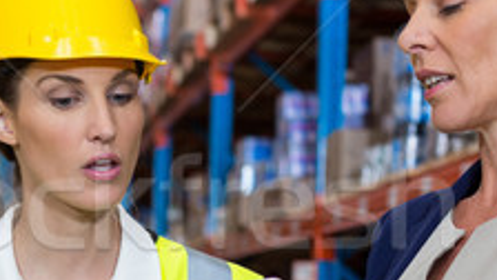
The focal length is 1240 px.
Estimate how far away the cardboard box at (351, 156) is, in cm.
468.2
